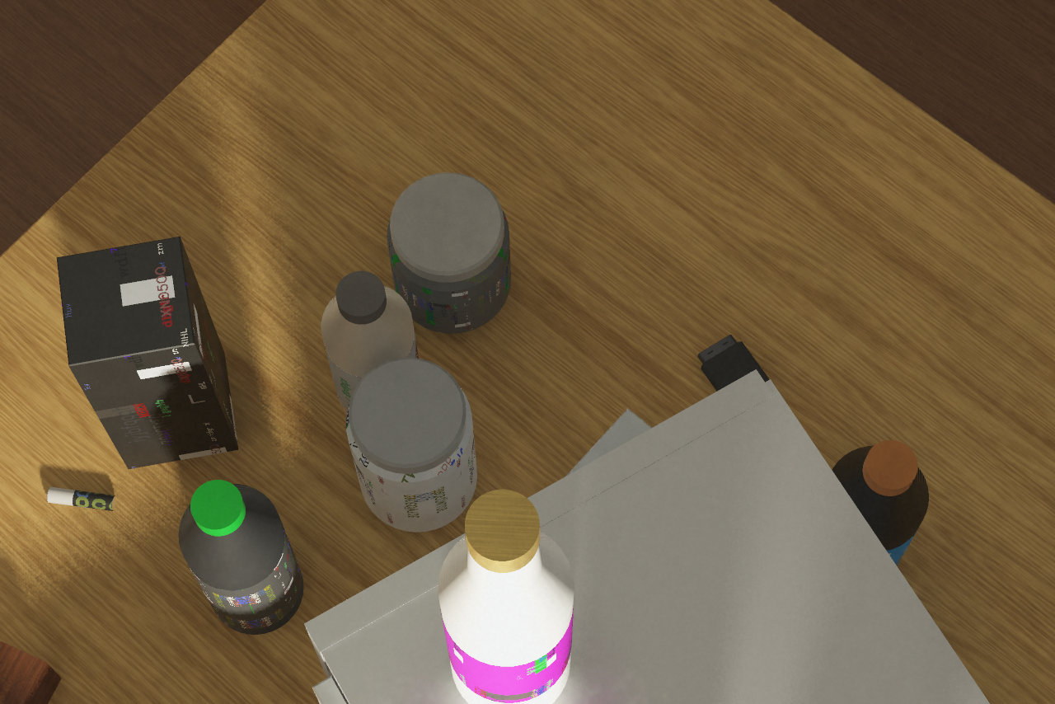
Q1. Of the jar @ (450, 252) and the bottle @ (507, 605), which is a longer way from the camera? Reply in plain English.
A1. Between the bottle @ (507, 605) and the jar @ (450, 252), the one that lies farther from the camera is the jar.

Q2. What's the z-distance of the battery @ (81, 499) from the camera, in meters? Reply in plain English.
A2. Relative to the camera, the battery @ (81, 499) sits at a depth of 1.4 m.

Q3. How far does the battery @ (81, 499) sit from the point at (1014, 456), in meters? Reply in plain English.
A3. A straight line from the point at (1014, 456) to the battery @ (81, 499) would be 0.6 m long.

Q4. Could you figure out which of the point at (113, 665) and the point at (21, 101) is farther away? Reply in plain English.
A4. Of the point at (113, 665) and the point at (21, 101), the one sitting further away is the point at (21, 101).

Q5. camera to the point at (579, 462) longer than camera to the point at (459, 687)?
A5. Yes

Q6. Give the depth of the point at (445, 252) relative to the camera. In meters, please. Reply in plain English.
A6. The point at (445, 252) sits 1.3 m from the camera.

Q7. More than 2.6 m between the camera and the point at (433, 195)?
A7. No

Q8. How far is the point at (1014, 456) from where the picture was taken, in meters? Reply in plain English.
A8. The z-distance from the camera to the point at (1014, 456) is 1.4 m.

